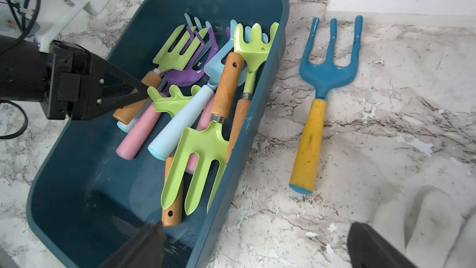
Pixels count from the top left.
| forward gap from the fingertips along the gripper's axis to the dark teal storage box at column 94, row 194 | 160 millimeters. |
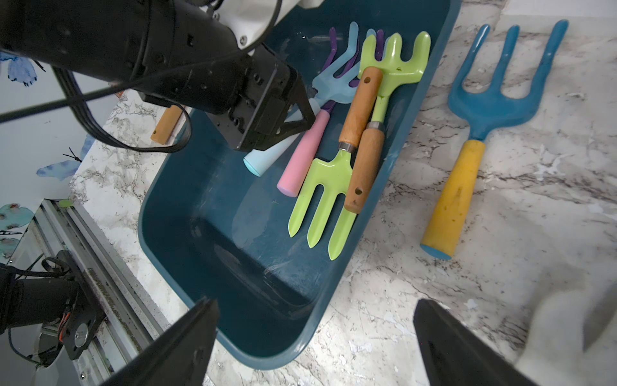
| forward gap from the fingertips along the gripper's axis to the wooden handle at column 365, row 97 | 171 millimeters. |
